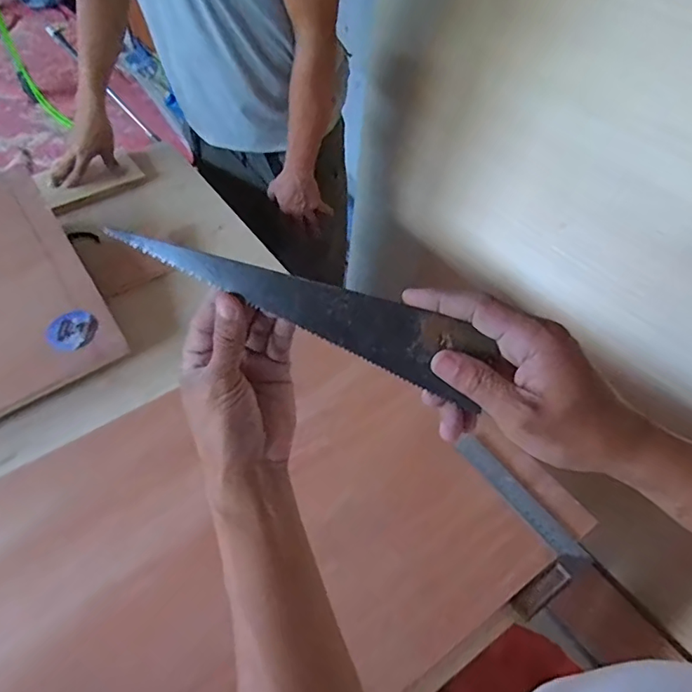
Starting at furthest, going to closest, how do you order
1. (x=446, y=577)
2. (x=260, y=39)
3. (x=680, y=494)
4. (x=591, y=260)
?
(x=591, y=260)
(x=260, y=39)
(x=446, y=577)
(x=680, y=494)

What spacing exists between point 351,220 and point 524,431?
1.299m

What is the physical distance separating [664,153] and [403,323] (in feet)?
2.496

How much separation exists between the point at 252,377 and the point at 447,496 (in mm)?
383

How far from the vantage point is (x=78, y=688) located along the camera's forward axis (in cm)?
57.6

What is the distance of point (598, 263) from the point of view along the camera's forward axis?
3.250ft

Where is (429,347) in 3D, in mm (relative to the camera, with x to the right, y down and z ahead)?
(50, 1, 311)

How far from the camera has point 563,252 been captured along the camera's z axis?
1055 millimetres

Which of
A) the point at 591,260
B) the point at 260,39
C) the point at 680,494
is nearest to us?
the point at 680,494

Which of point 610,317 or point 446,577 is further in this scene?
point 610,317

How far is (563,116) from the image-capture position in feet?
3.058

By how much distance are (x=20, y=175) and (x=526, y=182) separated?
0.954 m

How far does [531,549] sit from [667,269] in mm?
558

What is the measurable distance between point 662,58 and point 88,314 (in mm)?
946

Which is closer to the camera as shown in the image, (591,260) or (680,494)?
(680,494)

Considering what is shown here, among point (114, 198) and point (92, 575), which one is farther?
point (114, 198)

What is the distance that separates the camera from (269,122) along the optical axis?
1.009m

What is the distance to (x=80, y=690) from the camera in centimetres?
57.5

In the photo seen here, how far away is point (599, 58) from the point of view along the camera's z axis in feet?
2.738

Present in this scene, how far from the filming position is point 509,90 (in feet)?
3.233

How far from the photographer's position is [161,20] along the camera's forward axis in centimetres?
89.0

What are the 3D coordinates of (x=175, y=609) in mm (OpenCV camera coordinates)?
(-211, 325, 638)

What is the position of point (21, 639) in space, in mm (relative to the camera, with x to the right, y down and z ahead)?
(-367, 331, 585)
